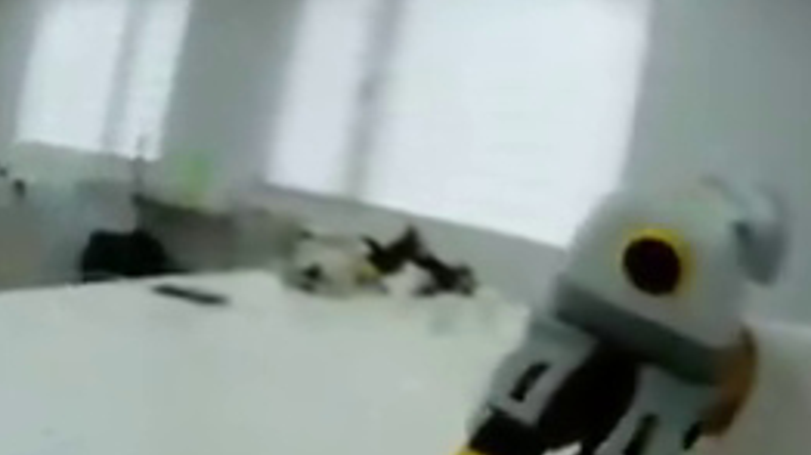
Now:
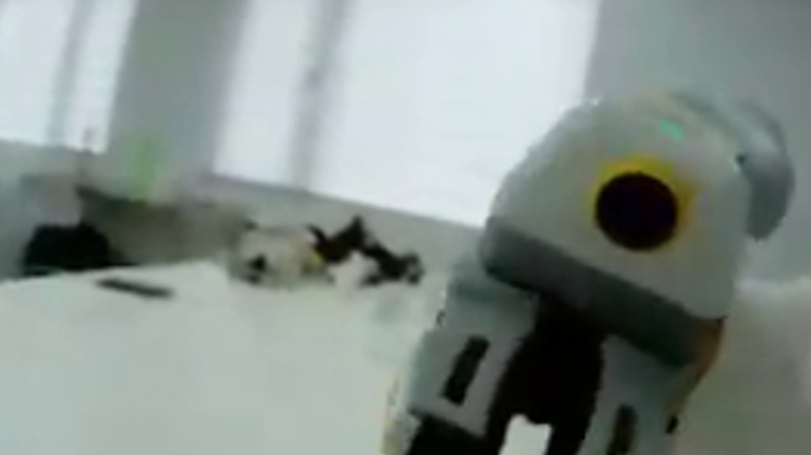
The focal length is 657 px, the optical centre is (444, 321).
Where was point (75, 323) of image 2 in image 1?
[130, 328]
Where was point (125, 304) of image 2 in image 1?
[180, 310]
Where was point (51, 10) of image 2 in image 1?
[103, 19]
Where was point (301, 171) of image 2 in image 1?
[354, 182]
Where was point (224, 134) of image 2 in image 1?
[277, 144]
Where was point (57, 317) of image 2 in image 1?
[111, 321]
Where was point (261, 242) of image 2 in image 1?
[316, 252]
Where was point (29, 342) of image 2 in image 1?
[87, 345]
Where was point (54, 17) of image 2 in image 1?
[107, 25]
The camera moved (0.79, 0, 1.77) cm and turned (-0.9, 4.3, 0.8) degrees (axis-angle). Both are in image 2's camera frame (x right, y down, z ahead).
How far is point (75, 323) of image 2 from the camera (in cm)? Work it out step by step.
Match in image 1: (130, 328)
Lens distortion: too large to triangulate
Depth by eye ≈ 100.8 cm
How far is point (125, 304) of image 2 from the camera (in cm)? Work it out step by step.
Match in image 1: (180, 310)
Lens distortion: too large to triangulate
Depth by eye ≈ 118.3 cm
